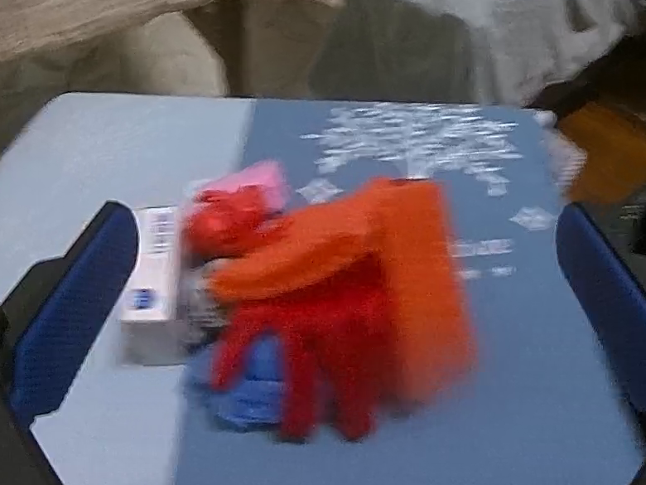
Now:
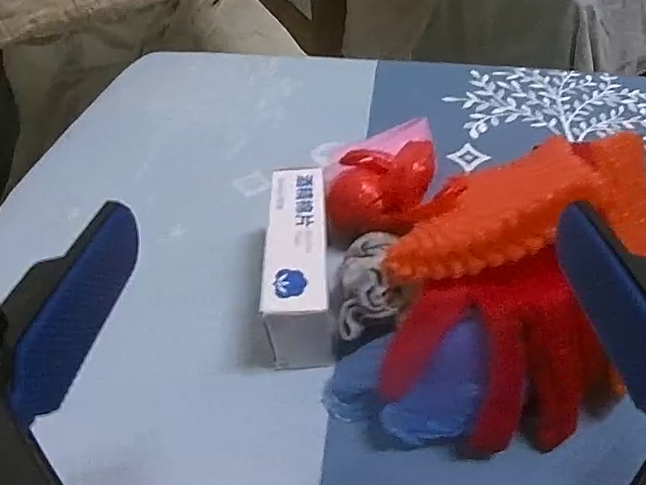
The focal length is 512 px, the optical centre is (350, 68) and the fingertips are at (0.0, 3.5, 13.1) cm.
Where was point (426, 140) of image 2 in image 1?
[261, 183]
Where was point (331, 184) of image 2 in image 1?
[187, 219]
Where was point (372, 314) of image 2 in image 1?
[209, 324]
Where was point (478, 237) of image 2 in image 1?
[272, 268]
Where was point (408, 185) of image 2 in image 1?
[239, 222]
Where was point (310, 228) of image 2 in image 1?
[164, 255]
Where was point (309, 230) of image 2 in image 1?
[163, 257]
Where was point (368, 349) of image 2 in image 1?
[207, 351]
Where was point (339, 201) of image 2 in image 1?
[193, 232]
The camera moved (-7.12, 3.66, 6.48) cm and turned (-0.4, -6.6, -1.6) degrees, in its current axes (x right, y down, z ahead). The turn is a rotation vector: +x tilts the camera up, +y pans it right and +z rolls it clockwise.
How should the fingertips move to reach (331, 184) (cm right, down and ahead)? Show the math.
Match in image 1: (187, 219)
Lens distortion: too large to triangulate
Depth ≈ 31.4 cm
Right of the camera = (x − centre x) × depth / focal length = (331 − 350) × 31.4 / 512 = -1.2 cm
Down from the camera = (y − centre y) × depth / focal length = (184 − 68) × 31.4 / 512 = 7.1 cm
From the fingertips = (right, down, depth) − fingertips = (-1.2, 7.1, 31.4) − (0.0, 3.5, 13.1) = (-1.2, 3.6, 18.3) cm
If I closed now, would that point be between the fingertips? no
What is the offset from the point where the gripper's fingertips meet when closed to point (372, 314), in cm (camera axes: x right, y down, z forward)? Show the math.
Match in image 1: (209, 324)
Lens distortion: too large to triangulate
Depth ≈ 22.8 cm
Right of the camera ≈ 1.1 cm
Down from the camera ≈ 12.0 cm
From the fingertips = (right, down, depth) − fingertips = (1.1, 12.0, 22.8) − (0.0, 3.5, 13.1) = (1.1, 8.5, 9.7) cm
If I closed now, would that point be between the fingertips? no
